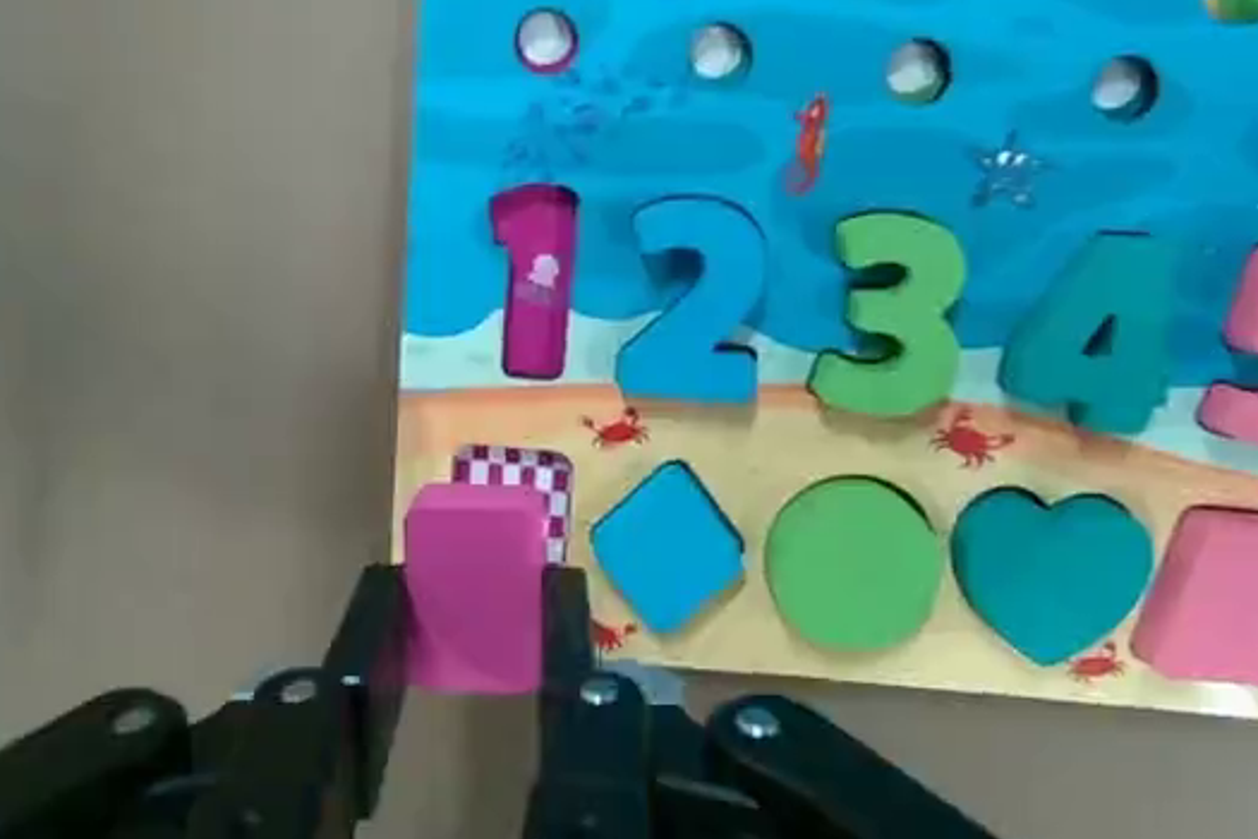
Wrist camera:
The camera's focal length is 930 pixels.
If something is placed just left of the teal heart in the picture, is it on the side of the teal heart that faces the green circle?
=> yes
Sorting the image centre and the teal heart by x ascending, which comes first, the object or the centre?
=> the centre
If the right half of the photo were blacked out, could you still see the green circle?
=> no
If only the left half of the picture were blacked out, would the early education toy board @ (849, 243) be mostly blacked out too?
=> no
